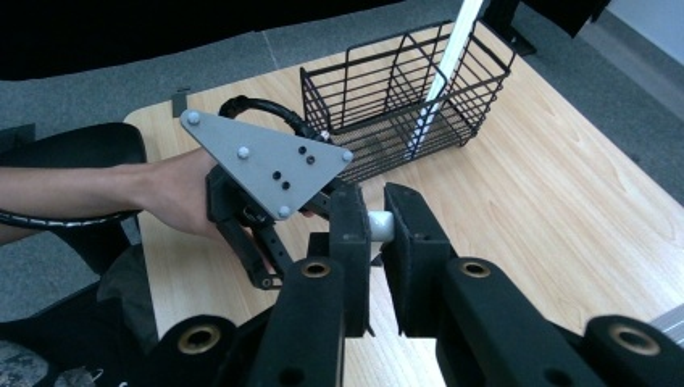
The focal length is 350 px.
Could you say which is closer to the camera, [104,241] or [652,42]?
[104,241]

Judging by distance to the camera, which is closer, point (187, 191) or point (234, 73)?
point (187, 191)

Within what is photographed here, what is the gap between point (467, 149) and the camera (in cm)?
46.0

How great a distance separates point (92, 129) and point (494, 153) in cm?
50.8

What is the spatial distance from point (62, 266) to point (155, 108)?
855 millimetres

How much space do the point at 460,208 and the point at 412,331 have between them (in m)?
0.354

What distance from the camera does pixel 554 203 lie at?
0.419 m

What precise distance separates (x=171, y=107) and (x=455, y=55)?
382 mm

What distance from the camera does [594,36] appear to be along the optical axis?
1.595m

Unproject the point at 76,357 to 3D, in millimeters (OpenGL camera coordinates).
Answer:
(-274, -170, -360)

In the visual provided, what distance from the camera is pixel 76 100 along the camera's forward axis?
1.375 metres

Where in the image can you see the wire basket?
(404, 97)

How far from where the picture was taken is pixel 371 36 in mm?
1578

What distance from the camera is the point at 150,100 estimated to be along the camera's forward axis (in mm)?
1384

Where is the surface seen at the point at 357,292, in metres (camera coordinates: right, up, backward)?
(0.004, -0.023, -0.079)

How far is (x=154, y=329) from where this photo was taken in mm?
400

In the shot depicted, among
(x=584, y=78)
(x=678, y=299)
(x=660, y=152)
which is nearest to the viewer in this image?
(x=678, y=299)

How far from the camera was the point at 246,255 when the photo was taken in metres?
0.226
